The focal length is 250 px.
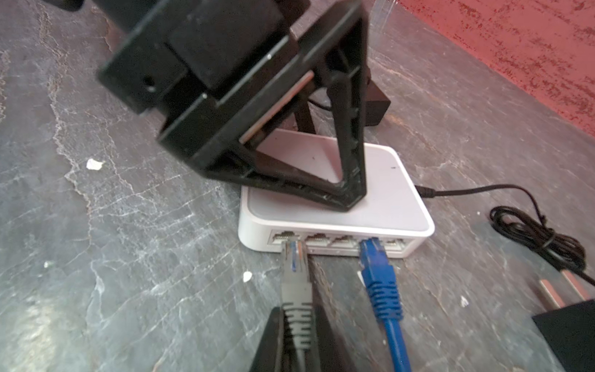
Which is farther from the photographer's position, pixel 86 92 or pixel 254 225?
pixel 86 92

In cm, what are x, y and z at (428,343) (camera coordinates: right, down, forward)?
(6.4, 7.1, 12.3)

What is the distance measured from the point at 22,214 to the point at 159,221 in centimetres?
5.6

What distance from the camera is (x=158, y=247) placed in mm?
116

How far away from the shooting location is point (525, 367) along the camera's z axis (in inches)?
5.06

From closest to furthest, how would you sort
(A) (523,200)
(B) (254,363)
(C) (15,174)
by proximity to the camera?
1. (B) (254,363)
2. (C) (15,174)
3. (A) (523,200)

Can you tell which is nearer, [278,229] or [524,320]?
[278,229]

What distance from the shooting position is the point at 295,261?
0.360ft

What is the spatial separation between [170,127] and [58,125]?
0.422 feet

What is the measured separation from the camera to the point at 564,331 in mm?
128

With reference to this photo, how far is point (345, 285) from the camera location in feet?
0.42

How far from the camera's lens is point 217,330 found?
103 mm

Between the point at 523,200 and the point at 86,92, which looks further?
the point at 523,200

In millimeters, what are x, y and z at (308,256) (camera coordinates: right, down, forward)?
(6, 35, 133)

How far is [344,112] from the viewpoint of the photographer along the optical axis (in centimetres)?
9.0

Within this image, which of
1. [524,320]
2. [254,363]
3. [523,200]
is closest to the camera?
[254,363]

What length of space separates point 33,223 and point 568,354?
26.2cm

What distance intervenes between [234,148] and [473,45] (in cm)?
62.7

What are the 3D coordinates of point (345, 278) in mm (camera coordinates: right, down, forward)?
(25, 45, 131)

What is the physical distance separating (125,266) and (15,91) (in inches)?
5.42

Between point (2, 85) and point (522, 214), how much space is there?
35.4cm

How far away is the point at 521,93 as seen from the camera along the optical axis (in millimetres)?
408

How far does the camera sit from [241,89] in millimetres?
67
